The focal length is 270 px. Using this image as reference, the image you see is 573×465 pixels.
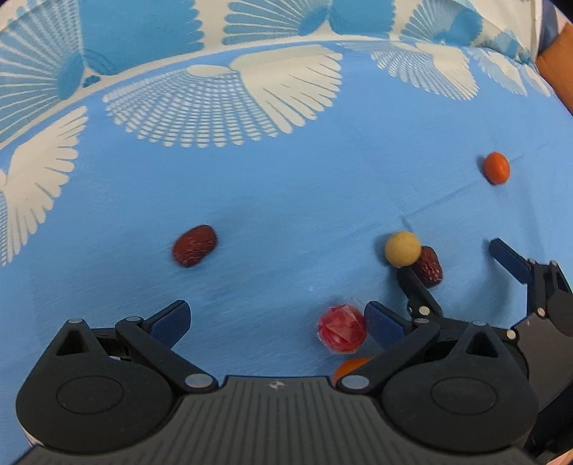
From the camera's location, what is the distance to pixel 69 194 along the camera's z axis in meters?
0.185

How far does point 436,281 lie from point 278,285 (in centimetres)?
11.6

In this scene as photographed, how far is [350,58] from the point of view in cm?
26.9

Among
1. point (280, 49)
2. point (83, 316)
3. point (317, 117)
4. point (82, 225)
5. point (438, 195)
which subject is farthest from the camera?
point (280, 49)

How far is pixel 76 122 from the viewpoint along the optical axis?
207 mm

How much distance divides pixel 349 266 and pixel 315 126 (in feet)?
0.418

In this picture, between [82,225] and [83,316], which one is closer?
[83,316]

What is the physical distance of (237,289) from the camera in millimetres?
168

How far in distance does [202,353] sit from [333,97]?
0.833 feet

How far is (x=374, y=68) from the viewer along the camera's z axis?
10.48 inches

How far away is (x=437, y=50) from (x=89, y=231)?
543mm

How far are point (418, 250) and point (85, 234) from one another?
0.843 ft

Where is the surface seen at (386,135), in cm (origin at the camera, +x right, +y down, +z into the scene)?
(10.3, -9.9, 22.6)

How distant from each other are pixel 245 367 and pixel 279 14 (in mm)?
362

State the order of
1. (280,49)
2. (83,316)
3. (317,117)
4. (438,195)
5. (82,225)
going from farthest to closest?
1. (280,49)
2. (317,117)
3. (438,195)
4. (82,225)
5. (83,316)

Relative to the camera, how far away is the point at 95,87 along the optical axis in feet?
0.676

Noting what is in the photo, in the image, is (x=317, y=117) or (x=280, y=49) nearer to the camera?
(x=317, y=117)

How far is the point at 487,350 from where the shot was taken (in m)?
0.066

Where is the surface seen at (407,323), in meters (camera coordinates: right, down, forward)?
(0.056, 0.036, 0.101)

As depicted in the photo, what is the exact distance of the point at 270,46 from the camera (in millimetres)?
264

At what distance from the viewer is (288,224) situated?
0.610ft

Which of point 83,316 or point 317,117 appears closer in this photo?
point 83,316

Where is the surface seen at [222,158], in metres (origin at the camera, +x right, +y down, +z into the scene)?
(-0.045, -0.065, 0.204)
